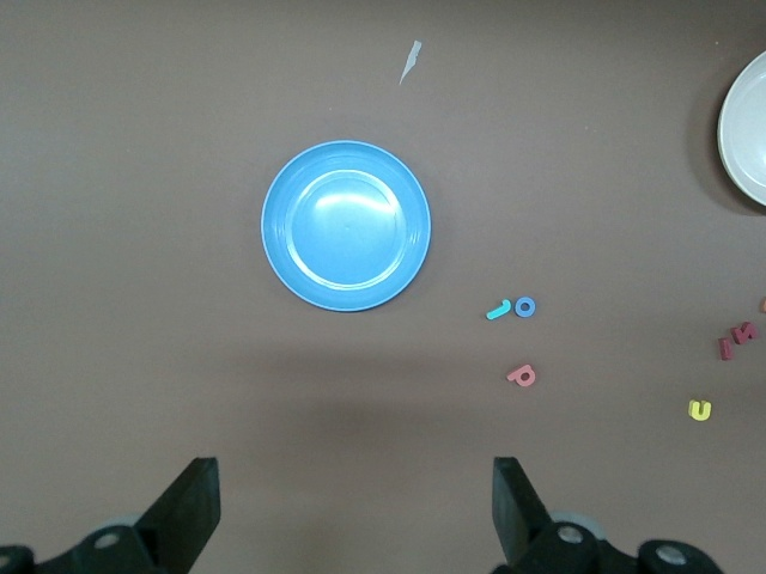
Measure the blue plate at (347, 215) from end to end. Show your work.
Real span ≈ 19.6 cm
Opposite edges: (345, 141), (345, 310)
Span in the image = 310 − 141 = 169 px
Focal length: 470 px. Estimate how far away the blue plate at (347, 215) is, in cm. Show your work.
Distance = focal length × real span / span in the image = 470 × 19.6 / 169 = 54.5 cm
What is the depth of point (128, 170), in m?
0.555
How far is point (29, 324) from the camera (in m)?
0.571
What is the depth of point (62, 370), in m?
0.577
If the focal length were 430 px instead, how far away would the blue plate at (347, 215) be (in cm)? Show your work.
Distance = focal length × real span / span in the image = 430 × 19.6 / 169 = 49.9 cm
